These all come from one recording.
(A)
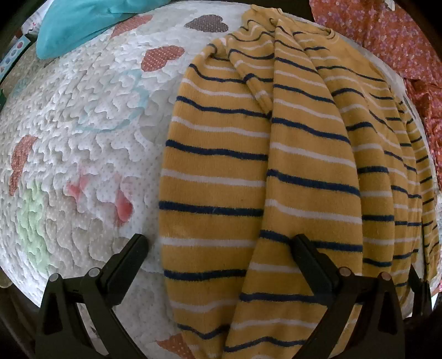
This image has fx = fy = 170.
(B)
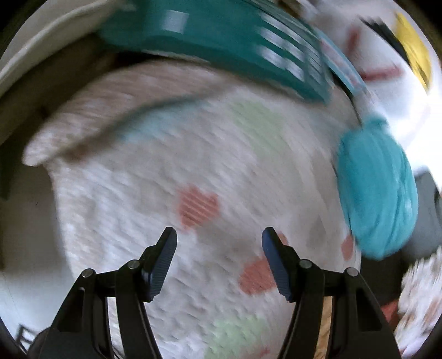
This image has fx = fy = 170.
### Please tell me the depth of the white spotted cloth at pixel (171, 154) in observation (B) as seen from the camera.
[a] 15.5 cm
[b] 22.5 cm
[a]

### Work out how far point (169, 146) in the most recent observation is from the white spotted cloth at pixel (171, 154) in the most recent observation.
0.8 cm.

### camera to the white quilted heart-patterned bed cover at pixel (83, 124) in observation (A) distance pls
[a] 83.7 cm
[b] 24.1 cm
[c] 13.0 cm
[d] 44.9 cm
[c]

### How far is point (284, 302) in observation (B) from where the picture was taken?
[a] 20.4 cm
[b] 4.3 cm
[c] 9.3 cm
[a]

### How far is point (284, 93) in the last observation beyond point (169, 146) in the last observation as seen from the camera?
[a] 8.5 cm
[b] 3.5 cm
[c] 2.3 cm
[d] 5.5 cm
[a]

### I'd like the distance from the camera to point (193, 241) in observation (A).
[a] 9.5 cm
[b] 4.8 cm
[a]

